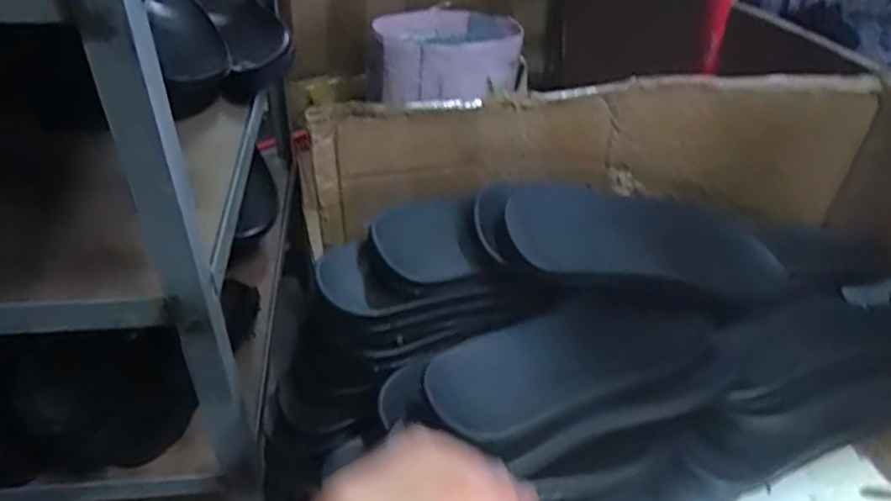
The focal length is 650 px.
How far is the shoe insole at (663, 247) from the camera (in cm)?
49.3
